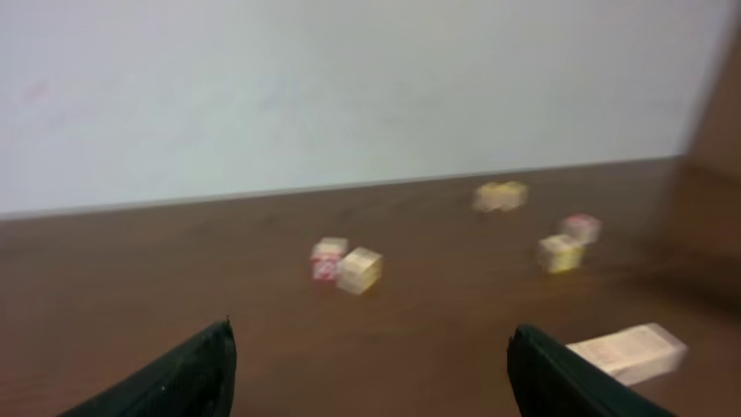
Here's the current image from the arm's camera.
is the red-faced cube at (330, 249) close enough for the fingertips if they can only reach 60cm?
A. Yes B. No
A.
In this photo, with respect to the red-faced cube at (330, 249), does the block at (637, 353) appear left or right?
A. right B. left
A.
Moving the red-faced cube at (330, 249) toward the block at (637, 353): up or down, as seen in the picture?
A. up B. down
B.
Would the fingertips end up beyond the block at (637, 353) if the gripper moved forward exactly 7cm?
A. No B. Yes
A.
